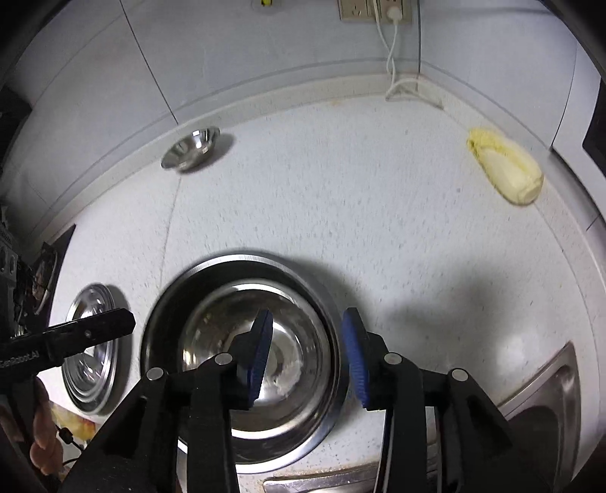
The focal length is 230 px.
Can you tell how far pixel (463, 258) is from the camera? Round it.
20cm

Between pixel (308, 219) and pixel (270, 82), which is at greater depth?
pixel (270, 82)

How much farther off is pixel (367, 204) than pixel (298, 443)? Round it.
14cm

